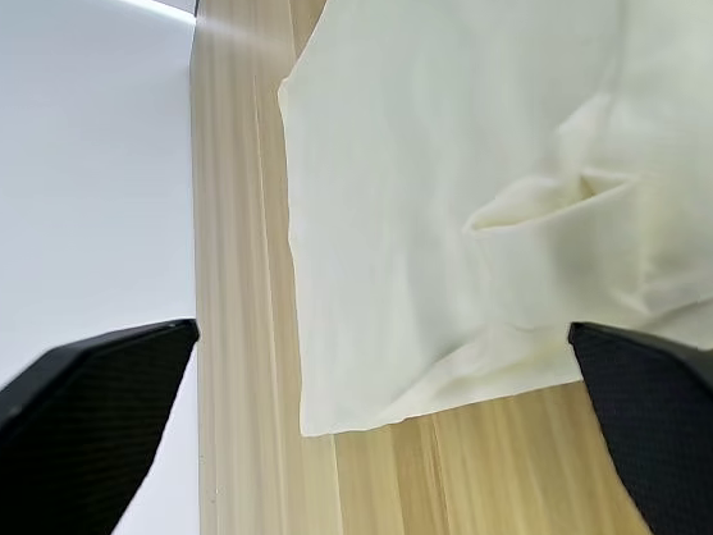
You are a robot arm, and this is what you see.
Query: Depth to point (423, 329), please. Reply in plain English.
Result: Point (423, 329) sits about 197 millimeters away.
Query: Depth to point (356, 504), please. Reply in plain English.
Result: Point (356, 504) sits about 244 millimeters away.
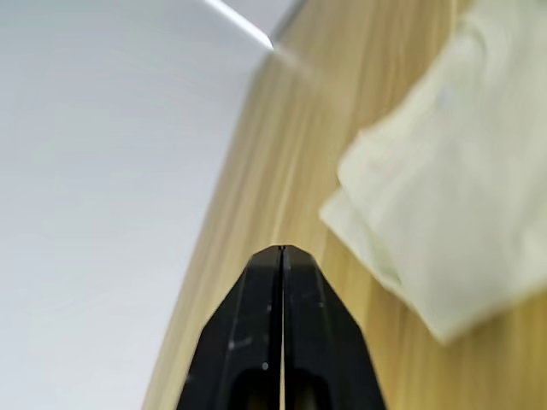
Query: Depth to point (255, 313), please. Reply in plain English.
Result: Point (255, 313) sits about 62 millimeters away.
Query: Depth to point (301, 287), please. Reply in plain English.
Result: Point (301, 287) sits about 68 millimeters away.
